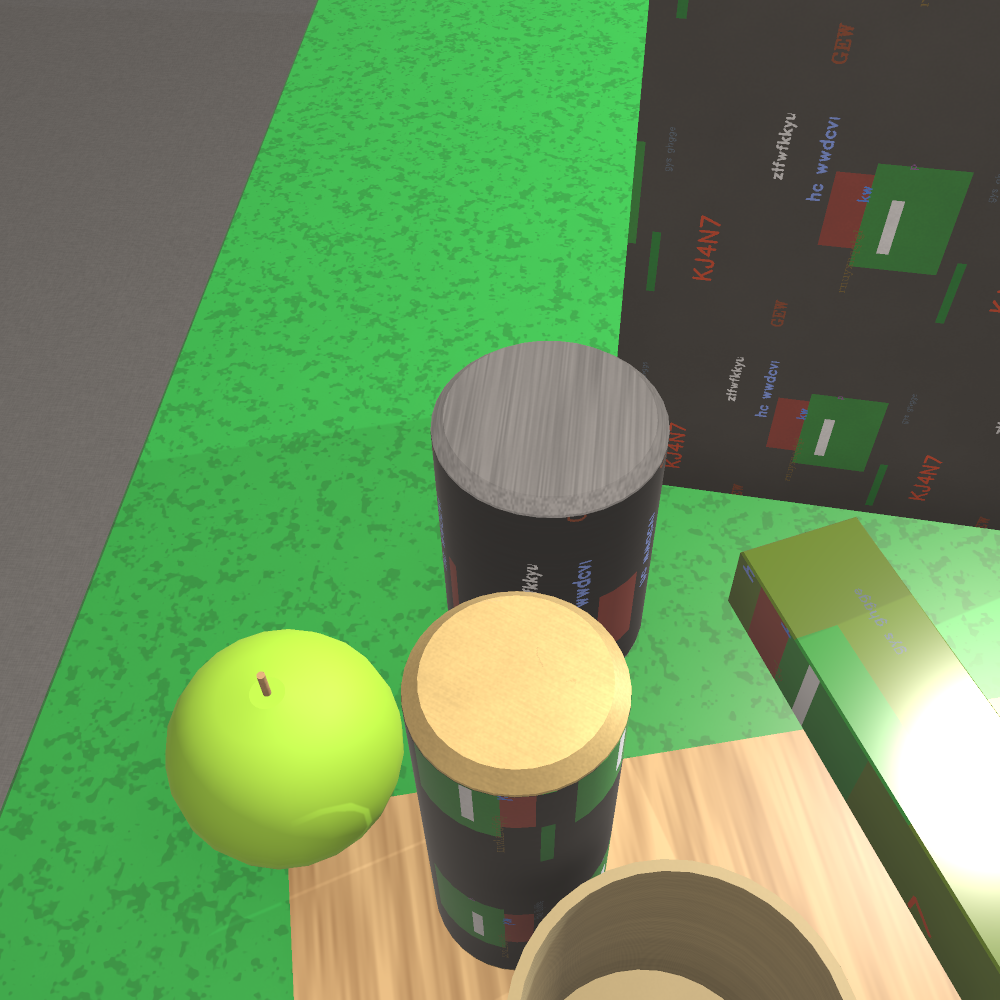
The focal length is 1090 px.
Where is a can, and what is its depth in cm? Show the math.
Location: (551, 479)
Opposite edges: (435, 475), (657, 509)
Size in the image = sqrt((657 - 435)^2 + (509 - 475)^2) = 225 px
Actual size ≈ 7.0 cm
Distance from the camera = focal length * actual size / size in the image = 1090 * 7.0 / 225 = 33.9 cm
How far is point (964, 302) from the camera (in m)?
0.359
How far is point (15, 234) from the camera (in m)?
1.774
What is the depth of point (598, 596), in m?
0.352
